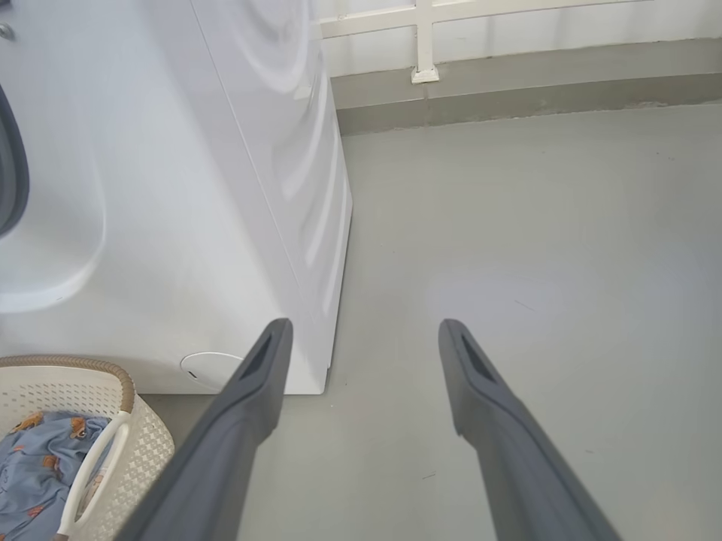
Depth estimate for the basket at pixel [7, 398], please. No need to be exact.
Roughly 461 mm.
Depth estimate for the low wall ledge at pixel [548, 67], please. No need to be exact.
Roughly 967 mm.
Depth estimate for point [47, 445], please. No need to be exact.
Roughly 435 mm.
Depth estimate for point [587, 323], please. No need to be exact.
Roughly 508 mm.
